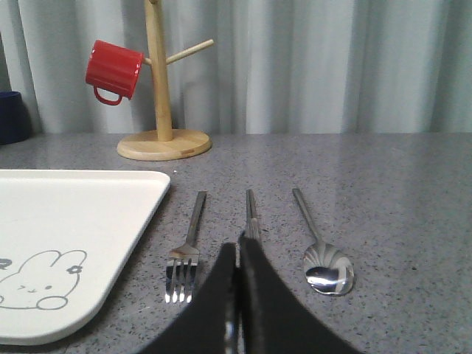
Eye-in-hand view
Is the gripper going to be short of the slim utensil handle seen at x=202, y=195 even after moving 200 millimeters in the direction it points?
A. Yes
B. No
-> A.
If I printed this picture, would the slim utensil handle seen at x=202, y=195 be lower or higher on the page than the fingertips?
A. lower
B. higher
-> B.
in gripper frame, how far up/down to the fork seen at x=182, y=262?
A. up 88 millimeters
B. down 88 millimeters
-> B.
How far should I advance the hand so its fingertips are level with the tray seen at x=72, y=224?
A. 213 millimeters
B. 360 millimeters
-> A.
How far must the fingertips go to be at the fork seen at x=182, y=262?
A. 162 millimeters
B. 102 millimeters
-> A.
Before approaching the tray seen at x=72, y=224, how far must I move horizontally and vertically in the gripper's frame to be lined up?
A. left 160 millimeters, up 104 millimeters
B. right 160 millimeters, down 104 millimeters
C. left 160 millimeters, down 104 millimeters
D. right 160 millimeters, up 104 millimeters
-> C.
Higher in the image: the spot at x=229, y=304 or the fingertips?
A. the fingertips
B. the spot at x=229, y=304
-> A.
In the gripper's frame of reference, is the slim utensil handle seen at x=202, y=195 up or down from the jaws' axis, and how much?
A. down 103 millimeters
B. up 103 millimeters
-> A.
